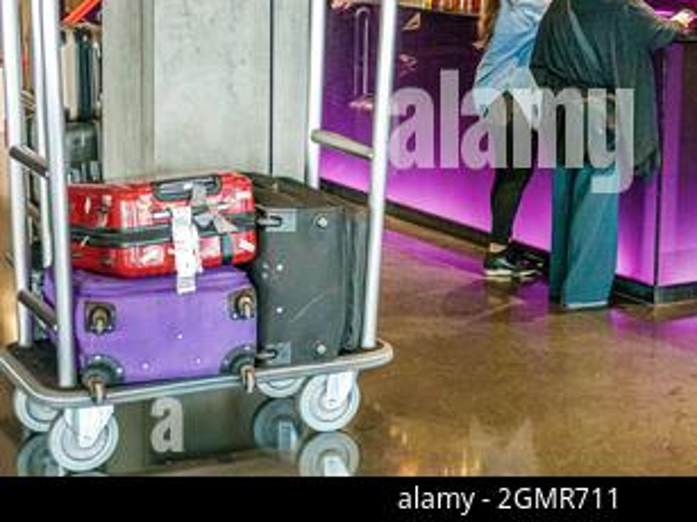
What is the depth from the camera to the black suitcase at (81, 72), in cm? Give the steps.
Edge pixels: (81, 24), (83, 121)
Real size across the line of sight ≈ 35.9 cm
Size in the image = √((83 - 81)² + (121 - 24)²) = 97 px
Focal length ≈ 1580 px
Distance = focal length × real size / size in the image = 1580 × 35.9 / 97 = 584.8 cm
